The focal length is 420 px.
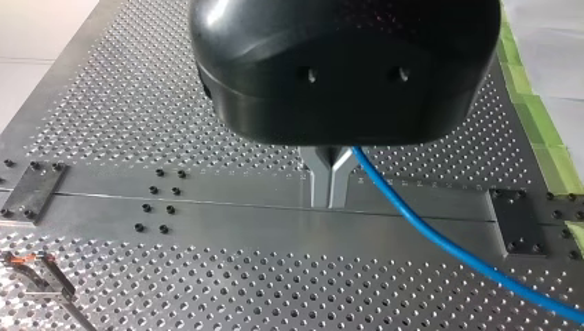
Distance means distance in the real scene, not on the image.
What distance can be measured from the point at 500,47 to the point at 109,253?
0.75 m

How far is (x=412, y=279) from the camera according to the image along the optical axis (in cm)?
48.3

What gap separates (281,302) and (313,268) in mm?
56

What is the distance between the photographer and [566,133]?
643 mm

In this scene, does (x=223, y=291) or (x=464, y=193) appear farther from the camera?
(x=464, y=193)

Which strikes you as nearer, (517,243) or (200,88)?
(517,243)

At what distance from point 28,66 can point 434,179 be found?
191.4 cm

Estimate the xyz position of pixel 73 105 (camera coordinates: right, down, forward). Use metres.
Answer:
(-0.353, -0.116, 0.665)

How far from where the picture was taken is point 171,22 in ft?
2.72

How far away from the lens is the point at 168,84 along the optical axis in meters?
0.70

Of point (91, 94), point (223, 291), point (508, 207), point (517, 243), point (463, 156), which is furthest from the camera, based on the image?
point (91, 94)

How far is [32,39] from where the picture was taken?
5.727 ft

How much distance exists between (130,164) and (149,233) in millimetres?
125

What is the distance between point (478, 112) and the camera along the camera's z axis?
0.67 metres

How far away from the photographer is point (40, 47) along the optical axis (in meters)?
1.77

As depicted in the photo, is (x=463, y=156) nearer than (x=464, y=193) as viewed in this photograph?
No

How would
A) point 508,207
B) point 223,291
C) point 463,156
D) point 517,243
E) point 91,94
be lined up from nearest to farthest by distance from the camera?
point 223,291 → point 517,243 → point 508,207 → point 463,156 → point 91,94

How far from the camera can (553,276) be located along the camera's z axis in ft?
1.59

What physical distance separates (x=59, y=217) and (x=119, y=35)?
1.381 ft

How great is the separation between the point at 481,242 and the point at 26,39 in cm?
194.5

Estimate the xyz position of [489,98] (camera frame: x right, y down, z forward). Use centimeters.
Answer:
(31.8, -13.2, 69.3)

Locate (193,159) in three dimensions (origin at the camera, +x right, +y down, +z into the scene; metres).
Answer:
(-0.147, -0.028, 0.597)

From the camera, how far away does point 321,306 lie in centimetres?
45.9
